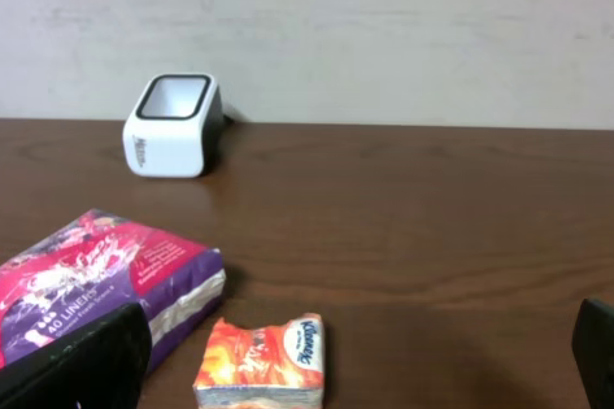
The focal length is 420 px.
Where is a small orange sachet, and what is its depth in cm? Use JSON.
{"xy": [260, 373], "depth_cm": 23.2}
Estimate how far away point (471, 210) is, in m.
0.419
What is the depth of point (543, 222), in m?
0.402
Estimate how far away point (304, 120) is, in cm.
60.6
